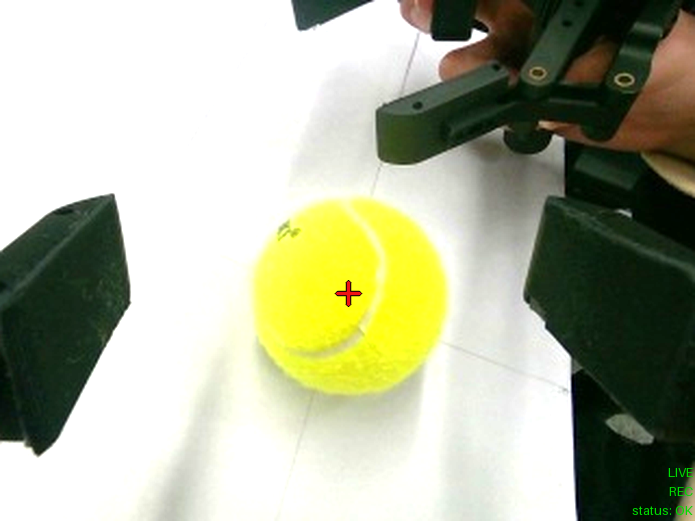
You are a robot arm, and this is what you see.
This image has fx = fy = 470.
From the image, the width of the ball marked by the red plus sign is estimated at 61mm.
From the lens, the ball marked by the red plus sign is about 135mm away.
